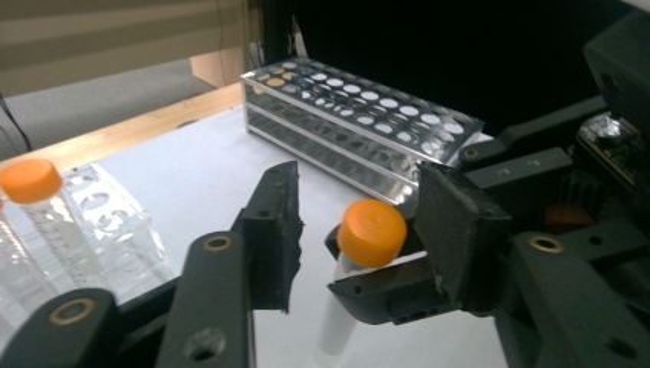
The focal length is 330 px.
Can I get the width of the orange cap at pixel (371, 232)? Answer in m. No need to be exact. Roughly 0.02 m.
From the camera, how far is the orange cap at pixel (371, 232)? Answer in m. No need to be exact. Roughly 0.12 m.
